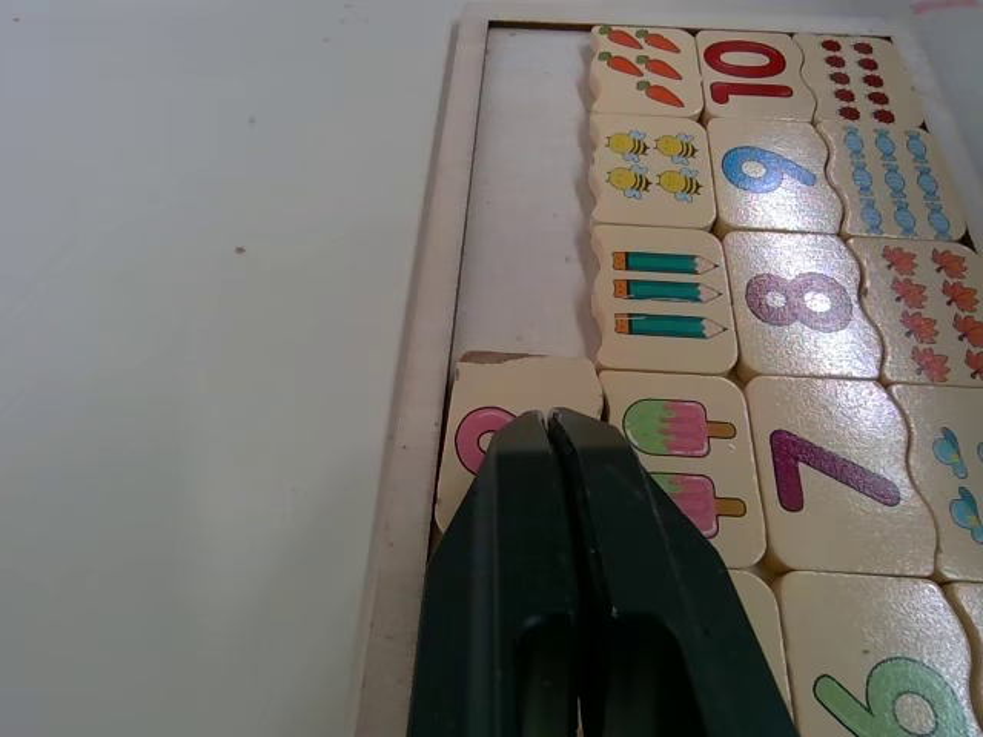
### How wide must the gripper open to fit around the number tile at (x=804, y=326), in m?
0.025

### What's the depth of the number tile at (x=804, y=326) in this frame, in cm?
11.7

